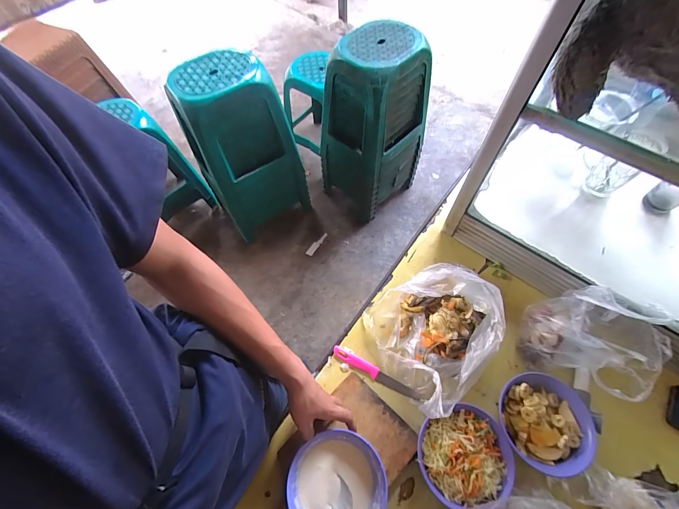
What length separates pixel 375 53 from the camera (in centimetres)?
117.6

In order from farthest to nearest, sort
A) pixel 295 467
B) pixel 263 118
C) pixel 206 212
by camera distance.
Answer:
pixel 206 212, pixel 263 118, pixel 295 467

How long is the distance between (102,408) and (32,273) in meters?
0.104

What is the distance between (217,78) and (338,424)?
1.203 meters

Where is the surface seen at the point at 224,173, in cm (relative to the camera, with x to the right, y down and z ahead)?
(-47.6, -33.4, 129.9)

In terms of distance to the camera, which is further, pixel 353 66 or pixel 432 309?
pixel 353 66

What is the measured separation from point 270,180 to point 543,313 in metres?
1.153

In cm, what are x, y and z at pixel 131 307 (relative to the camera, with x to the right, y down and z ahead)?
(-16.9, 4.3, 25.6)

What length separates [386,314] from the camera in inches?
25.34

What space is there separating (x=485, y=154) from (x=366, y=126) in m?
0.859

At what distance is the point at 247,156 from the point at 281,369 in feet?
3.497

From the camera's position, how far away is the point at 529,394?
1.836 feet

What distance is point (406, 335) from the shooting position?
0.639 metres

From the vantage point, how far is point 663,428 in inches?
23.18

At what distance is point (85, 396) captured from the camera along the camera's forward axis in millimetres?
203

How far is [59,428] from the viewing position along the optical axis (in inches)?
7.36

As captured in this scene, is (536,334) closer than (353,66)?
Yes

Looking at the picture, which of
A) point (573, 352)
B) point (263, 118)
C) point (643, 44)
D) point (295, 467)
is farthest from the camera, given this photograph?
point (263, 118)

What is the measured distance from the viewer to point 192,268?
1.200ft

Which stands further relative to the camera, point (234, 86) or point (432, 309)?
point (234, 86)

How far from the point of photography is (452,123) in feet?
7.988

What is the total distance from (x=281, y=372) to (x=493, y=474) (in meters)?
0.377

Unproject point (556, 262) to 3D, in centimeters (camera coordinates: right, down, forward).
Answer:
(43.5, 1.5, 63.2)
